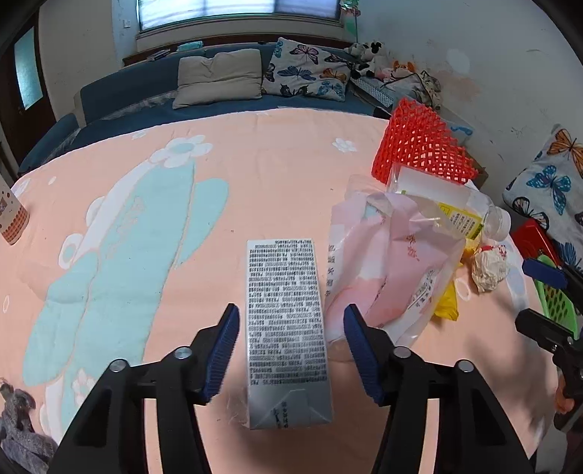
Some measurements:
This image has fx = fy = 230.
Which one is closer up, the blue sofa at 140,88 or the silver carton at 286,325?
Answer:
The silver carton
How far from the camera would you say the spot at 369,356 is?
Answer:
About 3.0 inches
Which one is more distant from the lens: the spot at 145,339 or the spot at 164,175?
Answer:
The spot at 164,175
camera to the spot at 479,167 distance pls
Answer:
About 34.0 inches
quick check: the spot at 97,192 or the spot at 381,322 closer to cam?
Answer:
The spot at 381,322
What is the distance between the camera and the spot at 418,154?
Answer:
About 9.4 inches
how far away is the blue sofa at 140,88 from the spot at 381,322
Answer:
About 75.9 inches
